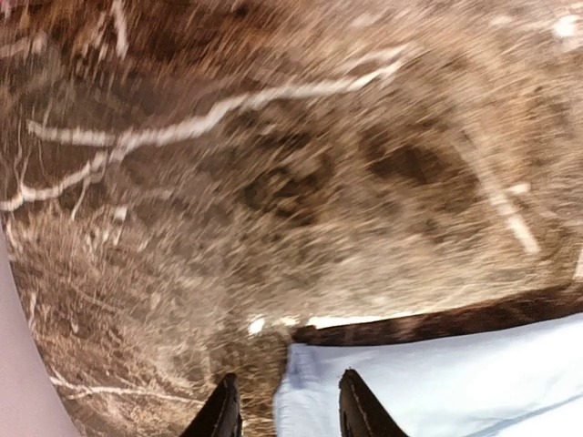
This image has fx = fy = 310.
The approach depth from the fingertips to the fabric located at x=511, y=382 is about 0.027 metres.
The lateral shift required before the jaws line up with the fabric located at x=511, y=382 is 0.143 metres to the right.
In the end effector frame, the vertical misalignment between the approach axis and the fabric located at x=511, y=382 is 0.067 metres down.
